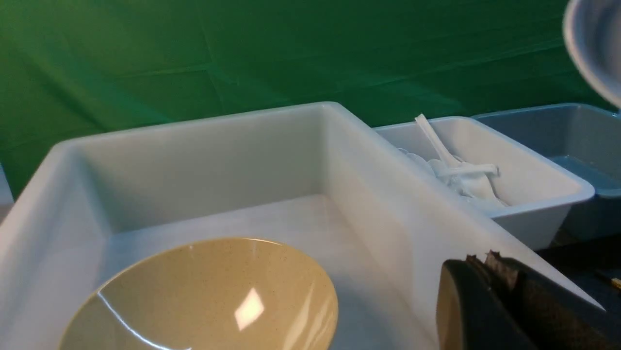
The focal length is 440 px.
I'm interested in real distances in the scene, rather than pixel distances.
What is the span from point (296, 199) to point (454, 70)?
34.1cm

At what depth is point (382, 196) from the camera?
0.512 meters

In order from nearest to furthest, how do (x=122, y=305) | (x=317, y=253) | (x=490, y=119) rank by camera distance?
(x=122, y=305), (x=317, y=253), (x=490, y=119)

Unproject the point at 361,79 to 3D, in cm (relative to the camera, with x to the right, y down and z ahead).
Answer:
(8.0, -16.4, 71.4)

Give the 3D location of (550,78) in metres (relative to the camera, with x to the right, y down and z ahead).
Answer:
(0.418, -0.179, 0.773)

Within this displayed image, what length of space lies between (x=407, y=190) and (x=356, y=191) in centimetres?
13.9

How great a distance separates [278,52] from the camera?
2.211ft

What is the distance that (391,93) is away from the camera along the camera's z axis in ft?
2.404

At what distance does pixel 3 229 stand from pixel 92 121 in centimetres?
29.8

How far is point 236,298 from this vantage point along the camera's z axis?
1.455 feet

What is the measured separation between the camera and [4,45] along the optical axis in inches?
23.98

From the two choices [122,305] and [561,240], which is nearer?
[122,305]

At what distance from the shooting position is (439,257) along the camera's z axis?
0.402 metres

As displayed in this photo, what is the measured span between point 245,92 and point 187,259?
1.074 ft

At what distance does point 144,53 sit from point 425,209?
0.470m

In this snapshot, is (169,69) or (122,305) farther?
(169,69)

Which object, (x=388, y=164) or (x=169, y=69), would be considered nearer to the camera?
(x=388, y=164)

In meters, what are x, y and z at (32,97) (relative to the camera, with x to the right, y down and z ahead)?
(-0.410, -0.121, 0.645)

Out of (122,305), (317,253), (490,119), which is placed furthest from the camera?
(490,119)

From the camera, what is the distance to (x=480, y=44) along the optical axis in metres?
0.724

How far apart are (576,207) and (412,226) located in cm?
26.5

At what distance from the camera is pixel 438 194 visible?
1.332ft

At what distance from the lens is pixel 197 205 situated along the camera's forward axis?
66.9 centimetres
